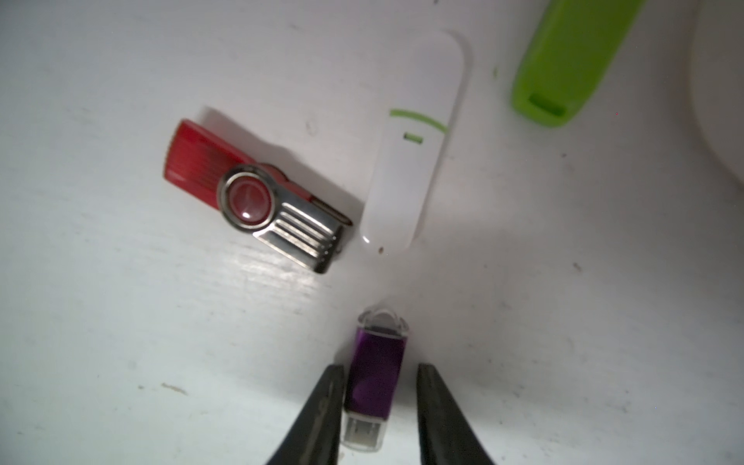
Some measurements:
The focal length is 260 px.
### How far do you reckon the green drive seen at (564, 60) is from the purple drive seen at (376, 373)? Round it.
approximately 0.10 m

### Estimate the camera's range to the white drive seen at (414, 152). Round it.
approximately 0.07 m

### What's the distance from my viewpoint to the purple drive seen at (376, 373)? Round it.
approximately 0.09 m

